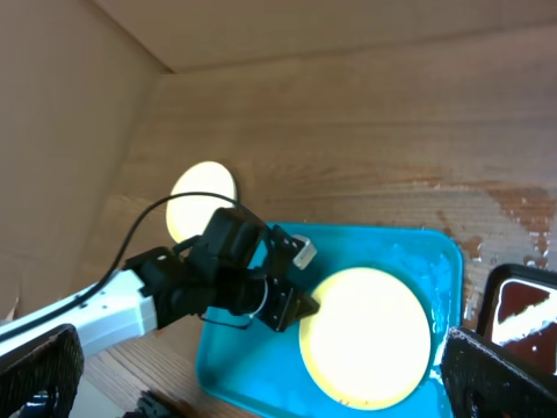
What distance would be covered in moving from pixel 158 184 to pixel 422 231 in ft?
2.080

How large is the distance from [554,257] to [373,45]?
18.64 inches

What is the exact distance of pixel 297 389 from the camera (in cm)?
56.6

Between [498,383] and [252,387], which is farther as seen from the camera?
[252,387]

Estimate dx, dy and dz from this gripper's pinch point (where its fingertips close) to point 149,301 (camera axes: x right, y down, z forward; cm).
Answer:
(-12.7, 6.0, 28.4)

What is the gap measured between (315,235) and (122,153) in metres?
0.680

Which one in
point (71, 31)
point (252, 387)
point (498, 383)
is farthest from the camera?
point (71, 31)

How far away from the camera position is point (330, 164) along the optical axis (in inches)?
26.80

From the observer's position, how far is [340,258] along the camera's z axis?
604mm

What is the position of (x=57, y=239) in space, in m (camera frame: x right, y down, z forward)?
(-0.562, 0.078, 0.927)

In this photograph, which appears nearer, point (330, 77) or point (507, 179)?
point (507, 179)

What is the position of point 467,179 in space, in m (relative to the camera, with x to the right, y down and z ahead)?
(0.270, -0.043, 0.551)

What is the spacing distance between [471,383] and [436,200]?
517 mm

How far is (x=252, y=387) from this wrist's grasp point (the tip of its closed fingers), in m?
0.570

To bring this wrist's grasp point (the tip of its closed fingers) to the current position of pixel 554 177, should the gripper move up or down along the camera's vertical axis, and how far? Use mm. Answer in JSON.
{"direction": "up", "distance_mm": 75}

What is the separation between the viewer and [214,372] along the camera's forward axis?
65.1 centimetres

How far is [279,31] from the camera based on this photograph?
2.533 feet

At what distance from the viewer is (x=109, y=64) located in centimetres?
99.8

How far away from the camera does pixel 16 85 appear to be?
81.7 cm

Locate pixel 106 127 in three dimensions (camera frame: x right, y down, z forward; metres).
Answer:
(-0.472, -0.225, 1.006)

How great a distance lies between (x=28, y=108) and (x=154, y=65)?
383mm

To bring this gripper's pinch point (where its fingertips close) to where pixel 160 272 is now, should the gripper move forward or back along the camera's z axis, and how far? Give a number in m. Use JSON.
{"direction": "forward", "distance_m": 0.307}

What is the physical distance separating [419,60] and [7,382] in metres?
0.722

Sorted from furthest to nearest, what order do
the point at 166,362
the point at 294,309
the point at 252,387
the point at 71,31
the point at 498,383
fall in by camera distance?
1. the point at 71,31
2. the point at 166,362
3. the point at 252,387
4. the point at 294,309
5. the point at 498,383

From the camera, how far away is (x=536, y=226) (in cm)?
48.7

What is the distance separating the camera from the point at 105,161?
3.322ft

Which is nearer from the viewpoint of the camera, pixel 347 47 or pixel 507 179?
pixel 507 179
